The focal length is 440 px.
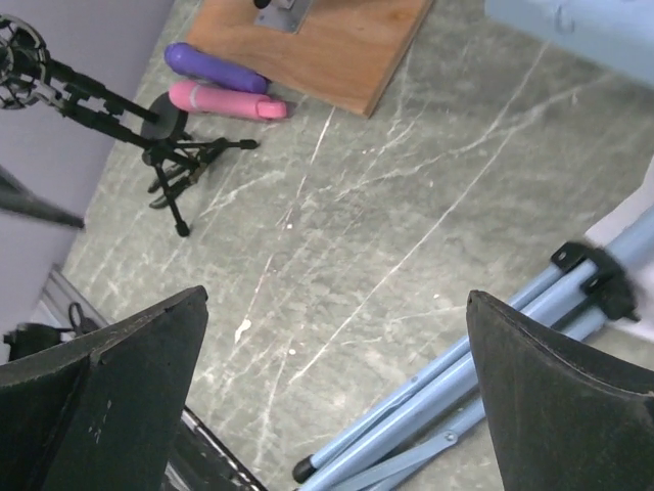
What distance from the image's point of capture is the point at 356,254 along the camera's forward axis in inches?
17.97

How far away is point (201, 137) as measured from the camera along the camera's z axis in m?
0.677

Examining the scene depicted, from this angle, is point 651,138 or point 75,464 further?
point 651,138

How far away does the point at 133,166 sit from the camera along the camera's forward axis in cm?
78.3

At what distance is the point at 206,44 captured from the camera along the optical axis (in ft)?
2.319

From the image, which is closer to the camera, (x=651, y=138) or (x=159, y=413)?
(x=159, y=413)

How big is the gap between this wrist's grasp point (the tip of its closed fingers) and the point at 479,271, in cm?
25.9

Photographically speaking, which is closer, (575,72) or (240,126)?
(575,72)

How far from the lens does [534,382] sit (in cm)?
9.1

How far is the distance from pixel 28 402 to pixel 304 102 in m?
0.528

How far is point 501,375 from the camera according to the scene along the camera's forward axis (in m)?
0.111

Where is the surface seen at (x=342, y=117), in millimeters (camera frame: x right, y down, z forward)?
(19, -148, 512)

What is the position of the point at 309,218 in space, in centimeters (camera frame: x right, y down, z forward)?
(-2.0, -3.1, 50.7)

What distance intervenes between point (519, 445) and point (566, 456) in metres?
0.023

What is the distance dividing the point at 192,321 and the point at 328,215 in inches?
14.18

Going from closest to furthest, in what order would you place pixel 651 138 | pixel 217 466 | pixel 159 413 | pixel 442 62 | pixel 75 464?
pixel 75 464, pixel 159 413, pixel 651 138, pixel 442 62, pixel 217 466

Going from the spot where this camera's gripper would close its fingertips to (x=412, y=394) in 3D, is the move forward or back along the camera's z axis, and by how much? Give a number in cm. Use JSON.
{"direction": "forward", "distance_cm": 22.2}

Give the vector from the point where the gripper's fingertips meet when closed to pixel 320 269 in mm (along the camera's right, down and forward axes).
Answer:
(-9, 8, 330)

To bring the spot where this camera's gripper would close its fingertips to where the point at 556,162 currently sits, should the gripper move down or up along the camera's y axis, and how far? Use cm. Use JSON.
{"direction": "up", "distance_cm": 8.7}

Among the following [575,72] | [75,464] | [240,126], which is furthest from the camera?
[240,126]

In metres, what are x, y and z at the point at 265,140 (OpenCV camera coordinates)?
(-0.080, -0.137, 0.586)

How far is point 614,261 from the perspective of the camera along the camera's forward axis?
277 mm

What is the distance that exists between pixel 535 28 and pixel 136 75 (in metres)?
0.772

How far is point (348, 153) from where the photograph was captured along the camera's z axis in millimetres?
493

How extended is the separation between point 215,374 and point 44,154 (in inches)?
21.33

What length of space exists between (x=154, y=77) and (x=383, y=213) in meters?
0.595

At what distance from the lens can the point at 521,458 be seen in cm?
9.8
